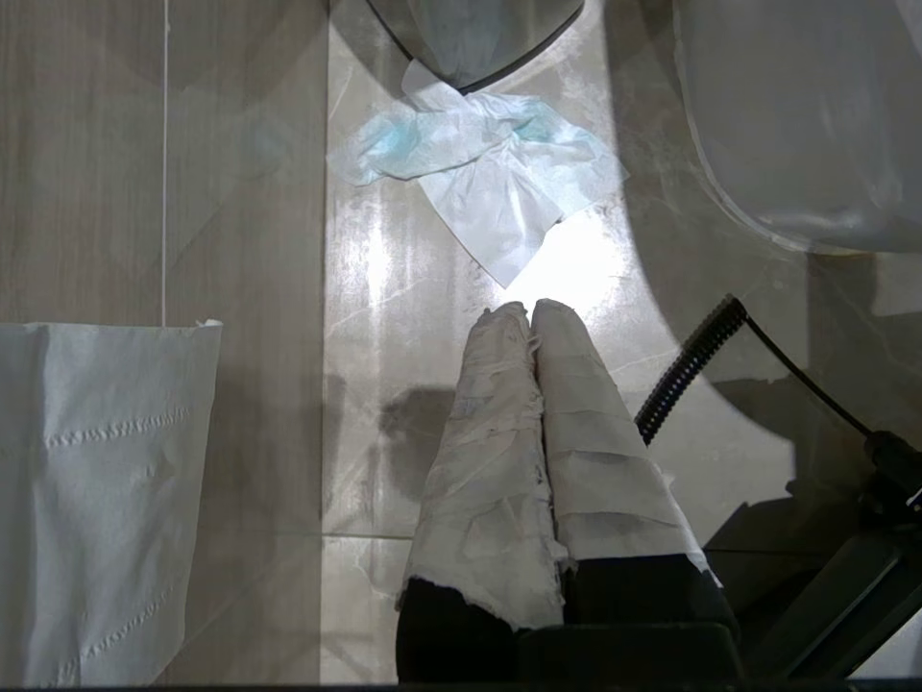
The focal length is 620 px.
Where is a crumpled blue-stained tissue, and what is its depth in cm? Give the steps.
Position in the image: (487, 173)
Edges: (443, 221), (529, 96)
Size in pixels = √((529 - 443)² + (221 - 96)²) = 152 px
True size ≈ 14.4 cm
Depth = focal length · true size / size in pixels = 620 · 14.4 / 152 = 58.7 cm
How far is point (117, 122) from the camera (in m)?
0.289
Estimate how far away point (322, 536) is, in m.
0.617
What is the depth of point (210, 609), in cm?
39.9
